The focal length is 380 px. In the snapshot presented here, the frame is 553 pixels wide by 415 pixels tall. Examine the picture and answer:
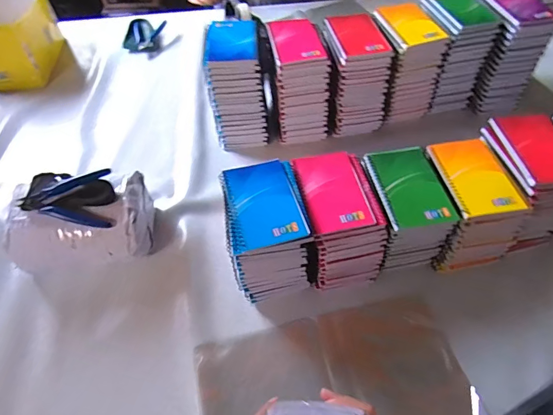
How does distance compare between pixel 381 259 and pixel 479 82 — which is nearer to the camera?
pixel 381 259

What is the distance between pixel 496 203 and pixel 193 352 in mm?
436

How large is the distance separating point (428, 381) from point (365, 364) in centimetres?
7.7

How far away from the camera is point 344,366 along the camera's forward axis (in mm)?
483

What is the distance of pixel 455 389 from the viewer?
1.514 feet

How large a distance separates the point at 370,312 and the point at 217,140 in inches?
16.79

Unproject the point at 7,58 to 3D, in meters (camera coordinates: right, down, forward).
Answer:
(-0.553, -0.306, 0.773)

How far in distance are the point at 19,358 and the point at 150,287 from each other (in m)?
0.183

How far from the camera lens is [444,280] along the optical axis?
55.8 centimetres

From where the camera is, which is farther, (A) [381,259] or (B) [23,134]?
(B) [23,134]

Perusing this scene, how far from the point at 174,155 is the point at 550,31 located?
0.707m

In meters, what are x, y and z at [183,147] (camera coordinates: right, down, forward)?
(-0.182, -0.117, 0.734)

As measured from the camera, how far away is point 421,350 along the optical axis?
1.599 ft

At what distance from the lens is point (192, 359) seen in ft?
1.611

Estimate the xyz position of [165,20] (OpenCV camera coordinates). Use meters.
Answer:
(-0.286, -0.481, 0.969)

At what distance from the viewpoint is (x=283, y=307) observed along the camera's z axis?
0.532 metres

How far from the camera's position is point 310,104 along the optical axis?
2.228ft

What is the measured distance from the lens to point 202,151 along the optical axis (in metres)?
0.720

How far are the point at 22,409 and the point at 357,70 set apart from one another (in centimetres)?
68.7

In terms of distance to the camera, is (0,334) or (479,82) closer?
(0,334)

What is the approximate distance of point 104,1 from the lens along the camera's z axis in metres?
1.828

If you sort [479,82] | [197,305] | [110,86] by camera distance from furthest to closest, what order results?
[110,86], [479,82], [197,305]

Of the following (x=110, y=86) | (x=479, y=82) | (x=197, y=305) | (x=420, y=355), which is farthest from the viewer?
(x=110, y=86)
